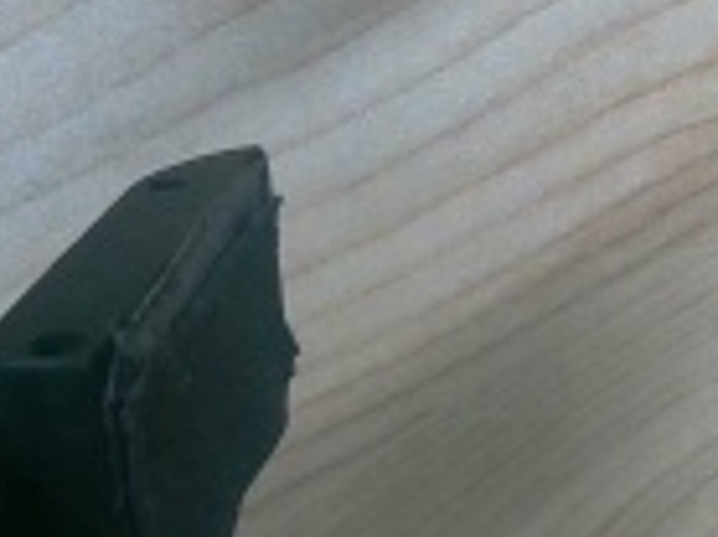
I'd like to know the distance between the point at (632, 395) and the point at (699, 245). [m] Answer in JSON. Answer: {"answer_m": 0.021}
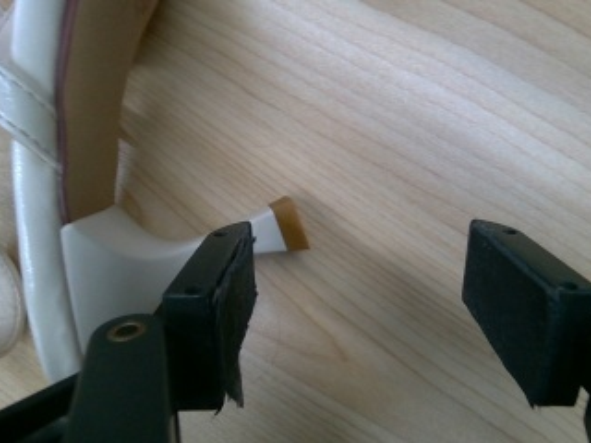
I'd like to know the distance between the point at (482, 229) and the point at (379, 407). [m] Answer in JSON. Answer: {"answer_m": 0.071}
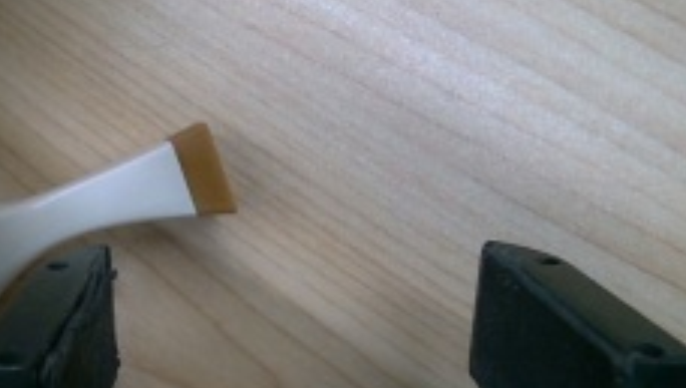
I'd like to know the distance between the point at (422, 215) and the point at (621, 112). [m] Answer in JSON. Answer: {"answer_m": 0.042}
